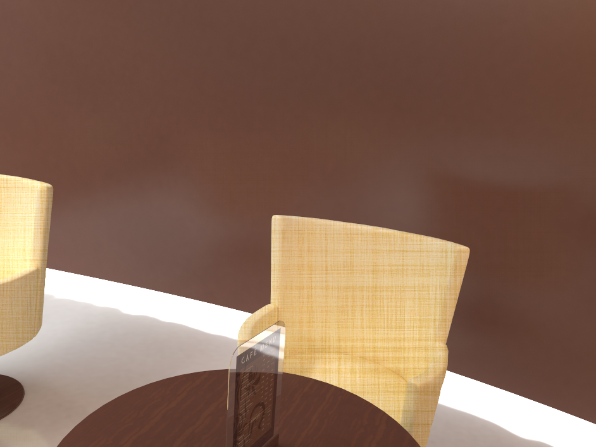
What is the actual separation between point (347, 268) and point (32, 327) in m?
1.37

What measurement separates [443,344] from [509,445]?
93cm

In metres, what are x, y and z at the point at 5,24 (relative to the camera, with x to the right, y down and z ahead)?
(-1.86, -1.26, 3.57)

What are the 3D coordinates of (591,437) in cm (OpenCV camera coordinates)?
(136, 100, 261)

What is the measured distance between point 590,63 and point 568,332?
3.85 ft

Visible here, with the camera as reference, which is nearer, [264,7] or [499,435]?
[499,435]

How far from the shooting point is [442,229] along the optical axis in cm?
279

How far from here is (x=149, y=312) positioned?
141 inches

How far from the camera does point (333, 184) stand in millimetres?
3030

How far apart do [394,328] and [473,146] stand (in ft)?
3.31

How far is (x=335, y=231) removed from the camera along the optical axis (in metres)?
2.19

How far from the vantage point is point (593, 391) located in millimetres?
2525

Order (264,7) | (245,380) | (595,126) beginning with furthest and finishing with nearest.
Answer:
(264,7) → (595,126) → (245,380)

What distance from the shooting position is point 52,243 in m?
3.86

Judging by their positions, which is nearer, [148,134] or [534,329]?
[534,329]

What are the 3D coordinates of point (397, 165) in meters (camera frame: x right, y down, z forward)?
(0.50, -0.29, 2.84)

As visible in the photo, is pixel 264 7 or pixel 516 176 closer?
pixel 516 176

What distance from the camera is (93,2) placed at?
3345 millimetres

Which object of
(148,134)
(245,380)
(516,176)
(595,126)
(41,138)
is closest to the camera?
(245,380)

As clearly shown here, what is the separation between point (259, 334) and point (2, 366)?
88.8 inches

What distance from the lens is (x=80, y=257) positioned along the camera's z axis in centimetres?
381

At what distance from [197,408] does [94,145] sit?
2.55 m

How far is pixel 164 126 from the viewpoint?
11.1ft
